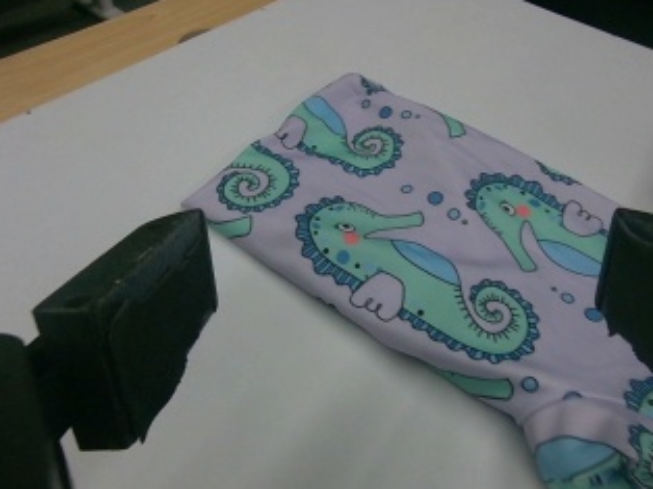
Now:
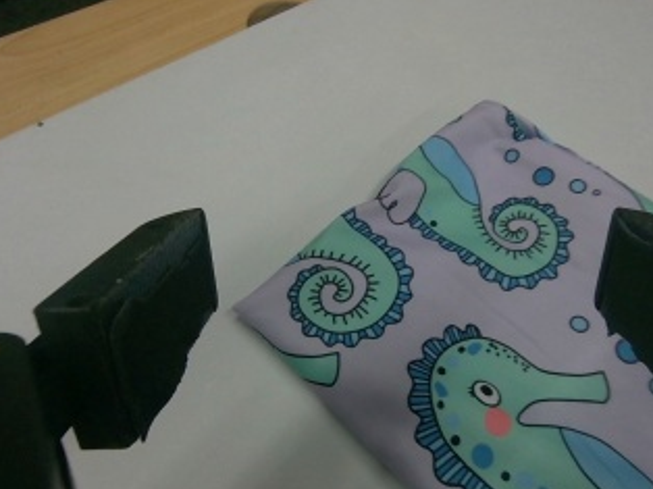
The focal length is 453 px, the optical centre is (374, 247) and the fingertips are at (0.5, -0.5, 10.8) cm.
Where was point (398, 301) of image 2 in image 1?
[289, 187]
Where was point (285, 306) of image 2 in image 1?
[215, 196]
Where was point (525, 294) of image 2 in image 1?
[372, 177]
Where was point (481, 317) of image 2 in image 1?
[343, 191]
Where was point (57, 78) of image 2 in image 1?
[33, 88]
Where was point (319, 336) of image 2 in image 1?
[238, 209]
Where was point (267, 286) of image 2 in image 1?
[203, 188]
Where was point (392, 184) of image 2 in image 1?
[284, 125]
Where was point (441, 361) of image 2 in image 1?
[318, 214]
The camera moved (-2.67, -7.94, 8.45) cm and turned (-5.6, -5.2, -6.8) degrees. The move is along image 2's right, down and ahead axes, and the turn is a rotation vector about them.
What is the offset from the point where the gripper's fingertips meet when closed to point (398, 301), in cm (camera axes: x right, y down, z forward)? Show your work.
Same point in image 1: (289, 187)
Lens distortion: small
Corrected for the turn = (289, 187) rotated by (5.6, 5.2, 6.8) degrees = (340, 135)
Parallax in y = 135 - 301 = -166 px
Pixels from centre = 135 - 247 = -112 px
Depth = (focal length * move down - pixels from centre * move ahead) / parallax = (453 * (-7.94) - (-112) * 8.45) / (-166) = (-3596.82 - (-946.4)) / (-166) = -2650.42 / (-166) = 16.0 cm
Right of the camera = (x - centre x) * depth / focal length = (398 - 374) * 16.0 / 453 = 0.8 cm
Down from the camera = (y - centre y) * depth / focal length = (301 - 247) * 16.0 / 453 = 1.9 cm
Offset = (right, down, depth) - fingertips = (0.8, 1.9, 16.0) - (0.5, -0.5, 10.8) = (0.3, 2.4, 5.2) cm
Between the fingers? no
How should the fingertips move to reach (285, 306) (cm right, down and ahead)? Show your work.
Same point in image 1: (215, 196)
Lens distortion: small
Corrected for the turn = (215, 196) rotated by (5.6, 5.2, 6.8) degrees = (267, 137)
Parallax in y = 137 - 306 = -169 px
Pixels from centre = 137 - 247 = -110 px
Depth = (focal length * move down - pixels from centre * move ahead) / parallax = (453 * (-7.94) - (-110) * 8.45) / (-169) = (-3596.82 - (-929.5)) / (-169) = -2667.32 / (-169) = 15.8 cm
Right of the camera = (x - centre x) * depth / focal length = (285 - 374) * 15.8 / 453 = -3.1 cm
Down from the camera = (y - centre y) * depth / focal length = (306 - 247) * 15.8 / 453 = 2.1 cm
Offset = (right, down, depth) - fingertips = (-3.1, 2.1, 15.8) - (0.5, -0.5, 10.8) = (-3.6, 2.6, 5.0) cm
Between the fingers? no
